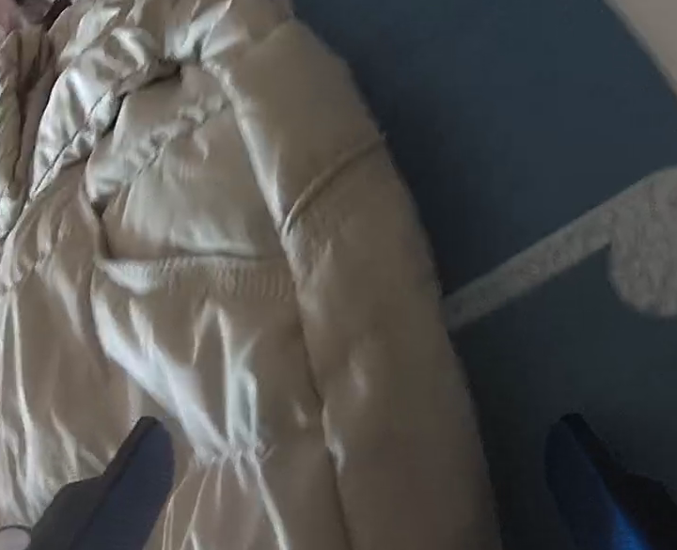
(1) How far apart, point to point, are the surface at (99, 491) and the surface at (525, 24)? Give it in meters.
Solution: 0.149 m
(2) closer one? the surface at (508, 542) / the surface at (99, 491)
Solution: the surface at (99, 491)
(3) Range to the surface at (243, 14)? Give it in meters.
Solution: 0.176 m
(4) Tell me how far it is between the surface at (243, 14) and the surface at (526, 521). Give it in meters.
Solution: 0.170 m
